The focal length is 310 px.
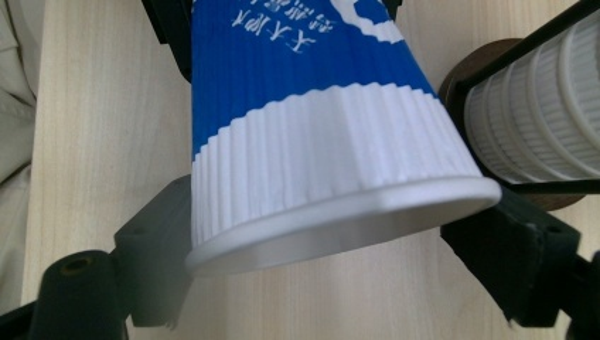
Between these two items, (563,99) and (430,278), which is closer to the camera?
(563,99)

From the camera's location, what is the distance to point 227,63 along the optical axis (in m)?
0.069

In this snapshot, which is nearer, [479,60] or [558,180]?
[558,180]

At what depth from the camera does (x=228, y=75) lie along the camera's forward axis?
0.223ft

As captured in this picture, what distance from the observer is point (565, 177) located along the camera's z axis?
140 mm

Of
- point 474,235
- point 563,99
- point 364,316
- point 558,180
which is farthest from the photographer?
point 364,316

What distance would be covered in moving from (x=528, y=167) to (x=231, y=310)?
6.72 inches

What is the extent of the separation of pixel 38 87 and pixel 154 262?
17.4cm

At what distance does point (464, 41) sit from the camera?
197 mm

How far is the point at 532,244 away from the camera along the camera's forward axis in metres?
0.062

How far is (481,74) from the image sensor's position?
16.1 cm

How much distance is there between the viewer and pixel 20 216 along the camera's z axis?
0.228 meters

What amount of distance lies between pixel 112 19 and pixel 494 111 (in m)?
0.219

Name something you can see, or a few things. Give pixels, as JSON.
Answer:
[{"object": "cup", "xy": [312, 133]}]

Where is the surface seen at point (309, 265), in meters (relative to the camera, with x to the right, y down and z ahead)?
(0.006, 0.054, 0.174)

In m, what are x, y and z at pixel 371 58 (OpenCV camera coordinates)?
(0.015, -0.023, 0.064)

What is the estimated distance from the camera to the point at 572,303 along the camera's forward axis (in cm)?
6.0

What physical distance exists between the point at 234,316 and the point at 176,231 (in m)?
0.119
